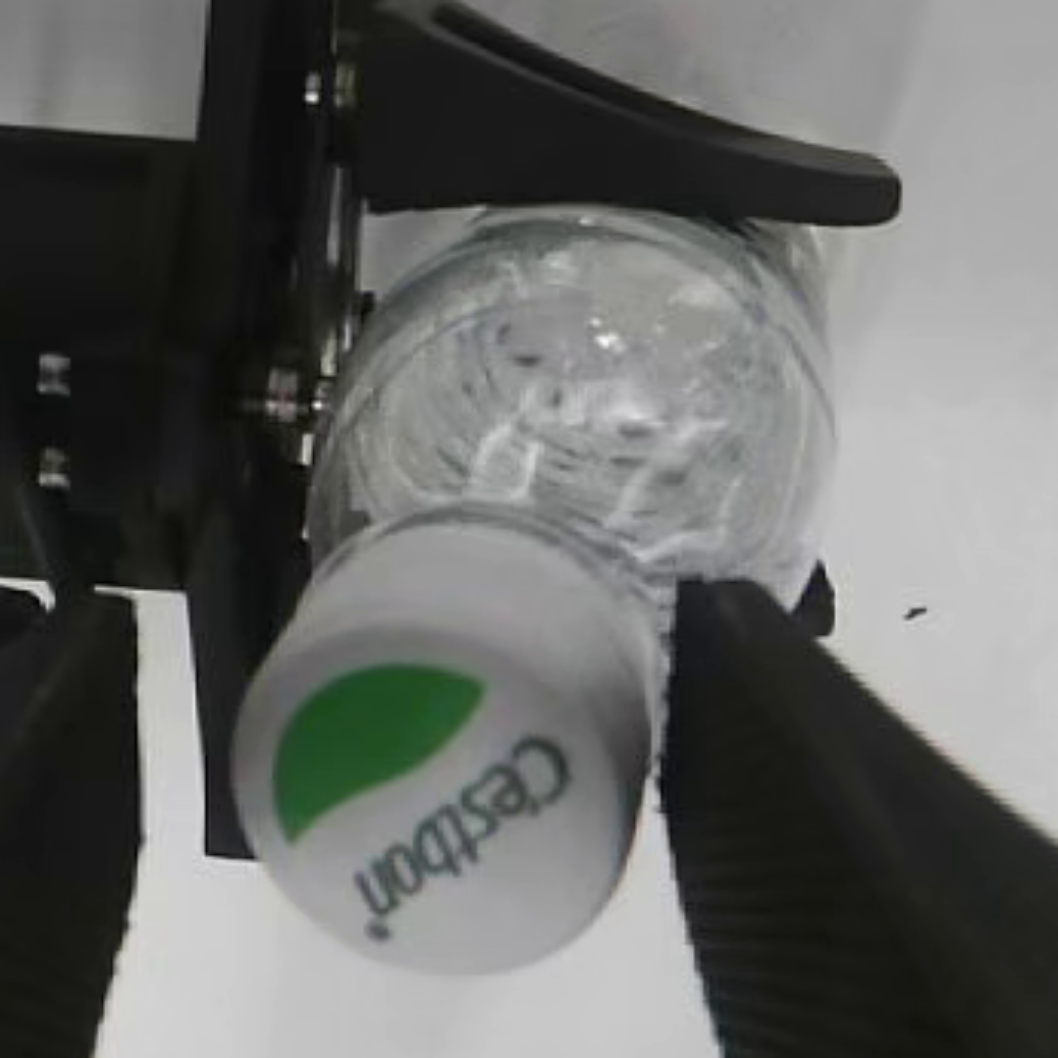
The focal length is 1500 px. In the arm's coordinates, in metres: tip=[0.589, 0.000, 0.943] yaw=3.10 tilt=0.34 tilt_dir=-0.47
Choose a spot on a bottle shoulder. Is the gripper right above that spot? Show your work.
Bottle shoulder: pixel (582, 395)
Spot straight below the gripper: (405, 695)
Error right in the picture ≈ 0.006 m
Error up in the picture ≈ 0.011 m
Picture right, in the arm's axes = (cos(yaw), sin(yaw)) = (cos(3.10), sin(3.10)) = (-0.999, 0.042)
Picture up, in the arm's axes = (-sin(yaw), cos(yaw)) = (-0.042, -0.999)
Move = error right × picture right + error up × picture up = 0.006 × (-0.999, 0.042) + 0.011 × (-0.042, -0.999) = (-0.006, -0.011) m
New position = tip + move = (0.589, 0.000) + (-0.006, -0.011) = (0.583, -0.011) m
Distance to move = √((-0.006)² + (-0.011)²) = 0.013 m
Lined up (within 0.02 m)? 0.013 < 0.02, so yes
